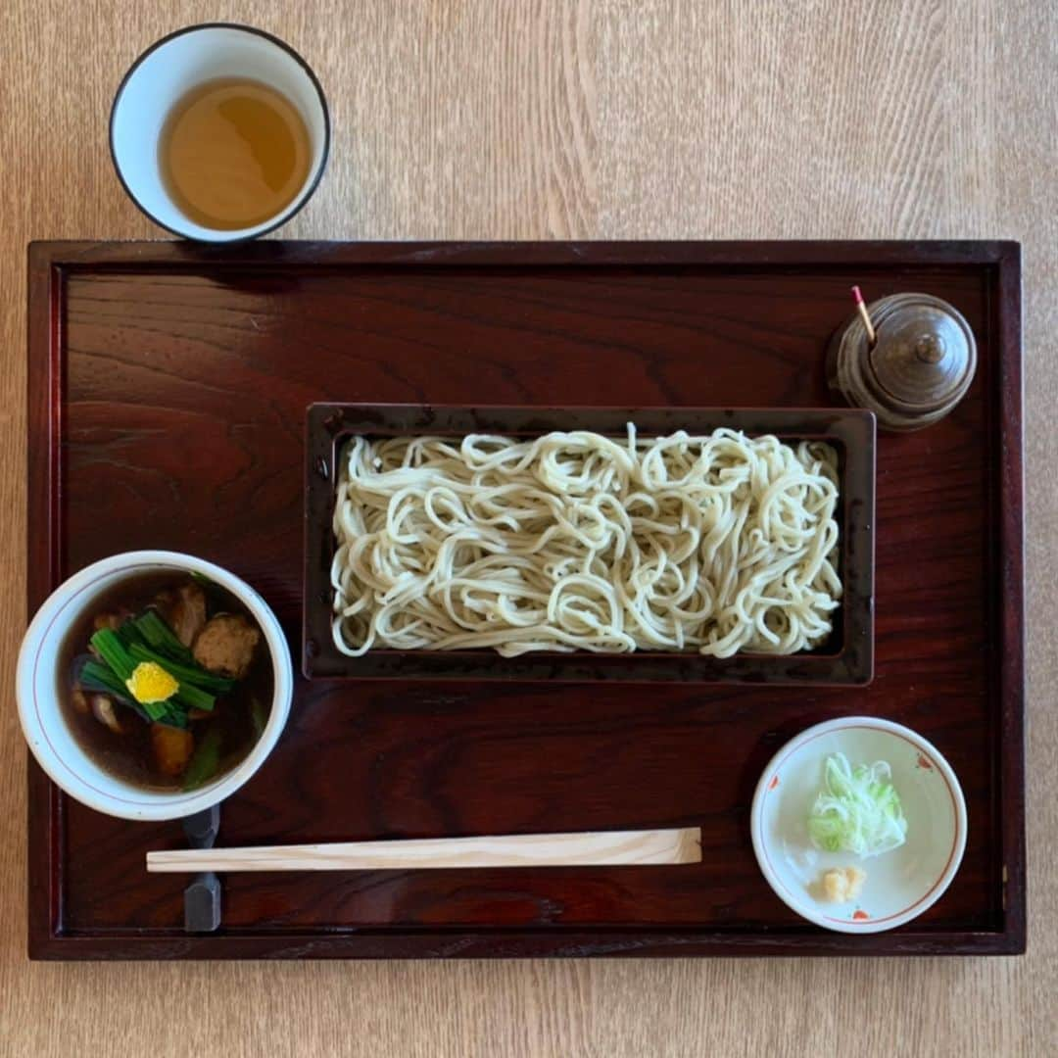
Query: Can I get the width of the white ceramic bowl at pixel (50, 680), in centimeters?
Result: 10.3 cm
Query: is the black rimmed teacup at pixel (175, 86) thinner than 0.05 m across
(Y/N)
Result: N
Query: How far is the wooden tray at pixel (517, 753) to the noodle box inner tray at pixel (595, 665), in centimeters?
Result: 6.2 cm
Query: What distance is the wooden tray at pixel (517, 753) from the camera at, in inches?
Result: 23.6 in
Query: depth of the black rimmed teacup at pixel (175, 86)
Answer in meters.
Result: 0.597 m
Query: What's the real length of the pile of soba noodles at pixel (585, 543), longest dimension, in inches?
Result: 7.4 in
